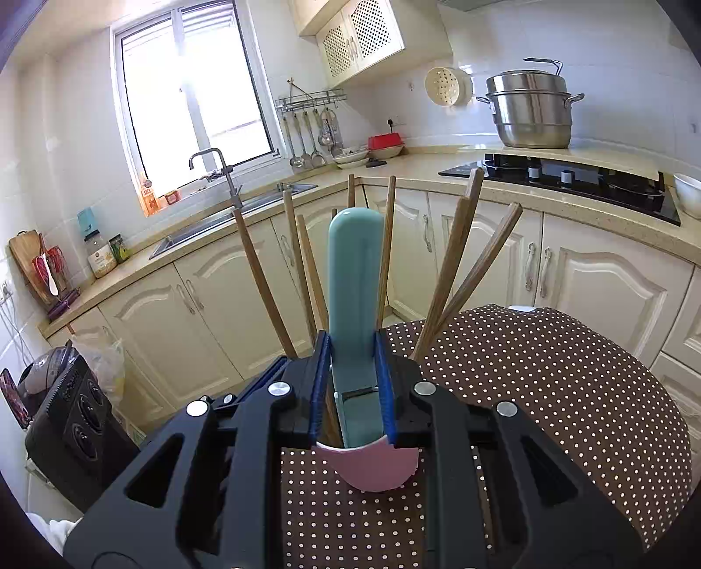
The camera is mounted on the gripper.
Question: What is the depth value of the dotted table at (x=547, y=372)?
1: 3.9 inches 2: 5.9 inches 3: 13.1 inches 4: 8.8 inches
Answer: 4: 8.8 inches

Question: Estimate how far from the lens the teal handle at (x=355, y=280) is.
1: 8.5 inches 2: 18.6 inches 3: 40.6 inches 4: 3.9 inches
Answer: 4: 3.9 inches

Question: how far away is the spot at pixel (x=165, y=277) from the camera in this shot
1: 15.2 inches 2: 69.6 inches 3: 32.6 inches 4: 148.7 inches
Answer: 3: 32.6 inches

